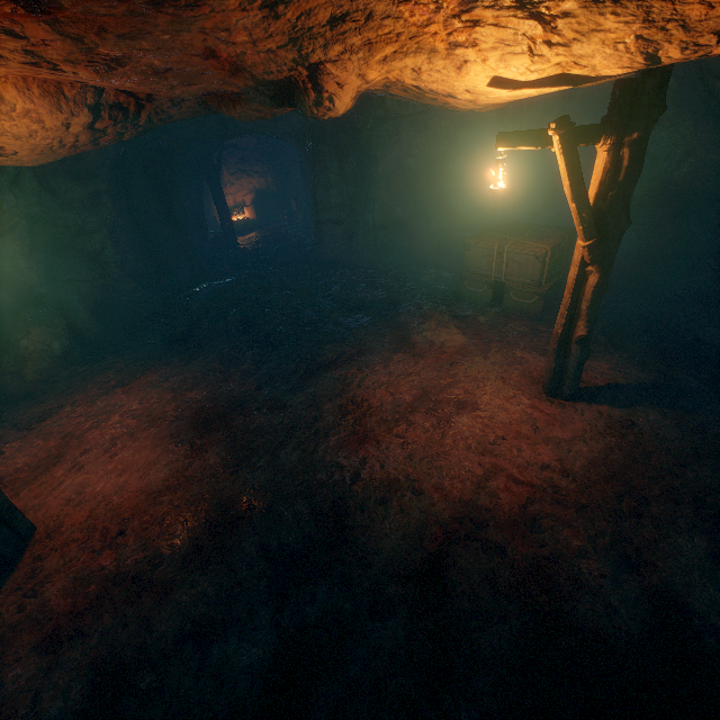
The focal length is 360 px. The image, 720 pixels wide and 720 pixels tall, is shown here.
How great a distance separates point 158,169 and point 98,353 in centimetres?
667

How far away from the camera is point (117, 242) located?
12.0 meters

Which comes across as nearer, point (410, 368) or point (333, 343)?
point (410, 368)

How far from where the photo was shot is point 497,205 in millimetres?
12094

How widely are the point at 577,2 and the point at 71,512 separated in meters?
8.24

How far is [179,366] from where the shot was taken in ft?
28.4

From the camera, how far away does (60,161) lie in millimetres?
9258

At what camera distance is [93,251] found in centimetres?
1060

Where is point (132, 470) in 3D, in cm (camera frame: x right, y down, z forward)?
(-378, 184, 598)

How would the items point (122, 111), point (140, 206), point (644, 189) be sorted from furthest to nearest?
point (140, 206), point (644, 189), point (122, 111)

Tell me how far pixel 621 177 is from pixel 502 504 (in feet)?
14.7

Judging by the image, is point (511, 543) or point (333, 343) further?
point (333, 343)

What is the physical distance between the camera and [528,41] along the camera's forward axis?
316 centimetres

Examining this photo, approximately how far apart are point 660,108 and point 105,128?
7.67 metres

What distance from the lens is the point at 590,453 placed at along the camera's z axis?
541cm

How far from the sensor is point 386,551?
4.53 meters

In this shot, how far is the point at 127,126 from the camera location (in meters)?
5.91

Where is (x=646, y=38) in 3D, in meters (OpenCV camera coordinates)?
(2.28, -2.56, 2.87)

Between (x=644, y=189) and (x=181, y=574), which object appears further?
(x=644, y=189)

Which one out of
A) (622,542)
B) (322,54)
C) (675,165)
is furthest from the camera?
(675,165)

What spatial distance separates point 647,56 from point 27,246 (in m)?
13.1

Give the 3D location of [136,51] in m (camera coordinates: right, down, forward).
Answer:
(-2.13, -2.94, 3.43)

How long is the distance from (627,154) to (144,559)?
7.98 m
